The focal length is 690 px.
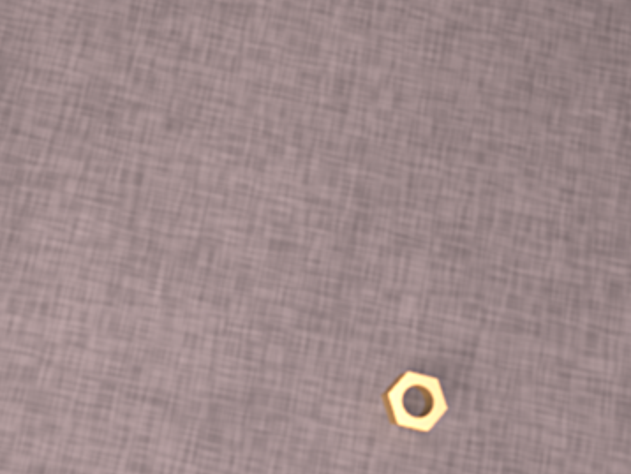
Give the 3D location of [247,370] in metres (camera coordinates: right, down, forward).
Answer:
(-0.034, 0.068, 0.340)

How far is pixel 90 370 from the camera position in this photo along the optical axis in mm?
324

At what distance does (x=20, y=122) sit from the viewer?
351 millimetres

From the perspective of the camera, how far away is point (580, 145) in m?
0.412

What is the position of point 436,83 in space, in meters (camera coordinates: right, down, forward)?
(0.065, -0.084, 0.405)

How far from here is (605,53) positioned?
1.415ft

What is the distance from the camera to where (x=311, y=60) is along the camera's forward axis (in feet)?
1.290

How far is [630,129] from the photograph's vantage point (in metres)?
0.421

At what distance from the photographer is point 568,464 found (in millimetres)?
361

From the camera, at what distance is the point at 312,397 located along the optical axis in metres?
0.343

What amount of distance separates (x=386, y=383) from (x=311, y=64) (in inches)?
7.00
